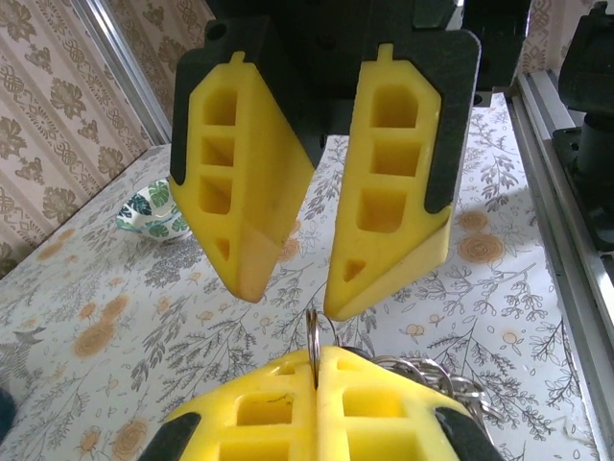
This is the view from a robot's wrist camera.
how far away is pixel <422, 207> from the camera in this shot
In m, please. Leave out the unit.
0.083
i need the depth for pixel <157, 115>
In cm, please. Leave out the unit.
82.8
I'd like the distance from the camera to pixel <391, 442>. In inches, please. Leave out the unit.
2.3
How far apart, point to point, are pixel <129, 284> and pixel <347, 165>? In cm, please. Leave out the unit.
43.4
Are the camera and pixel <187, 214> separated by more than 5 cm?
Yes
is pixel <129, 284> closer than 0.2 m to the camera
No
